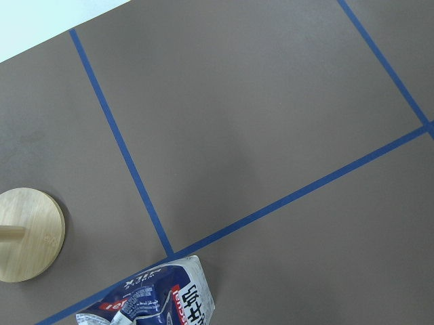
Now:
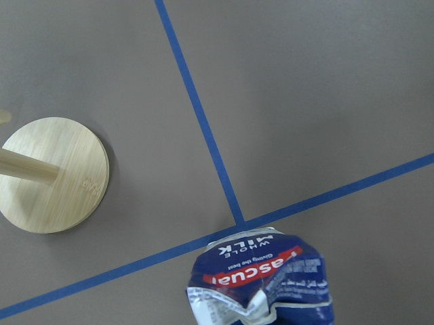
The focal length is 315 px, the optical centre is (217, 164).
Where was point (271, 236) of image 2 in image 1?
[160, 269]
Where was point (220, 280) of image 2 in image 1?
[114, 306]
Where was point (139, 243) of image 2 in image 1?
[93, 280]
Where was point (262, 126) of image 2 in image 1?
[182, 174]
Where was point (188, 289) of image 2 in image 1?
[77, 315]
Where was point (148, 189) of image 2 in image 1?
[97, 236]
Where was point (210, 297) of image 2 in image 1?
[88, 318]
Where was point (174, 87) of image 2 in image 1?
[111, 151]
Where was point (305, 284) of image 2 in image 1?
[147, 303]
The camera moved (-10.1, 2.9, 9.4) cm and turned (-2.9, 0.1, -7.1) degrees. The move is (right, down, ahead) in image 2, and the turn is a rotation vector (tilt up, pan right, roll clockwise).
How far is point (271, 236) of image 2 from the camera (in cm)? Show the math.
Match in image 1: (160, 269)
Lens distortion: small
Without the rotation = (160, 269) rotated by (2.9, -0.1, 7.1) degrees = (149, 244)
Disparity in x = 149 - 271 = -122 px
Pixels from centre = 149 - 217 = -68 px
Depth = (focal length × move right - pixels from centre × move ahead) / disparity = (315 × (-10.1) - (-68) × 9.4) / (-122) = (-3181.5 - (-639.2)) / (-122) = -2542.3 / (-122) = 20.8 cm
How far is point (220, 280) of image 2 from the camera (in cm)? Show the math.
Match in image 1: (114, 306)
Lens distortion: small
Without the rotation = (114, 306) rotated by (2.9, -0.1, 7.1) degrees = (100, 274)
Disparity in x = 100 - 220 = -120 px
Pixels from centre = 100 - 217 = -117 px
Depth = (focal length × move right - pixels from centre × move ahead) / disparity = (315 × (-10.1) - (-117) × 9.4) / (-120) = (-3181.5 - (-1099.8)) / (-120) = -2081.7 / (-120) = 17.3 cm
